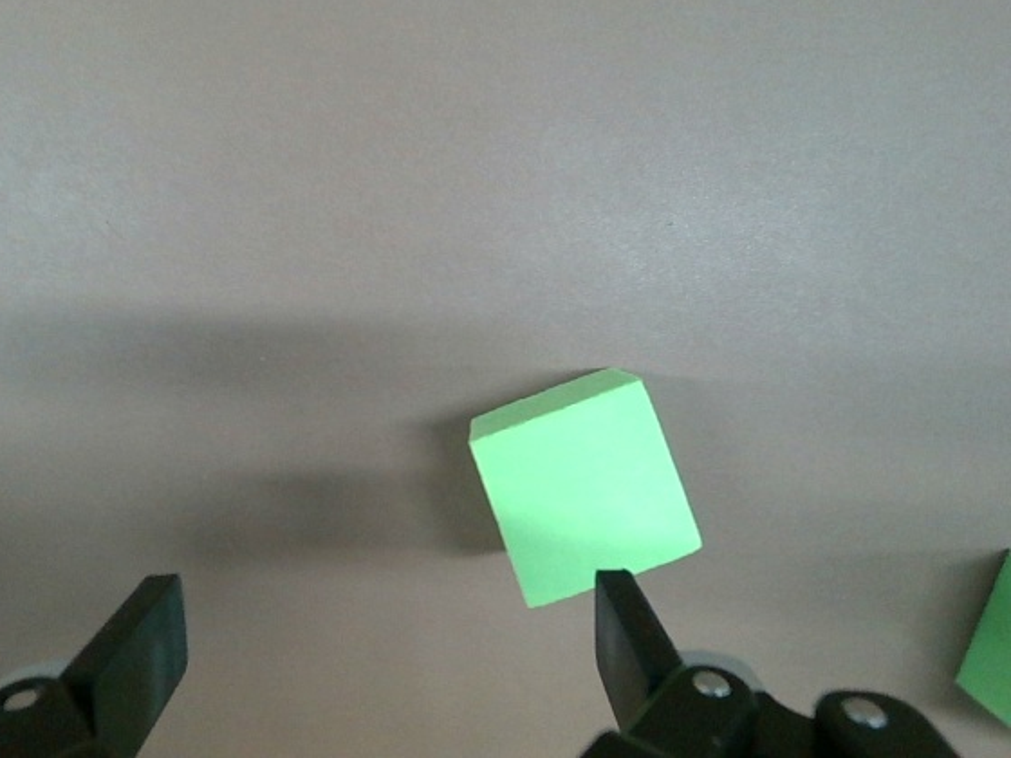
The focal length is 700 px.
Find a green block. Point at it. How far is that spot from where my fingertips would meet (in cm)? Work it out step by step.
Where the fingertips would meet: at (391, 582), depth ≈ 16.4 cm
Green block: at (580, 477), depth ≈ 21.9 cm
Ahead = object depth - fingertip depth = 21.9 - 16.4 = 5.5 cm
Right of the fingertips ≈ 5.6 cm
Down from the fingertips ≈ -1.3 cm
Total distance = √(ahead² + right² + down²) = √(5.5² + 5.6² + (-1.3)²) = 8.0 cm
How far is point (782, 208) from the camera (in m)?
0.273
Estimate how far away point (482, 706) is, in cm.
29.2
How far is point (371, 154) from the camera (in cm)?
28.0
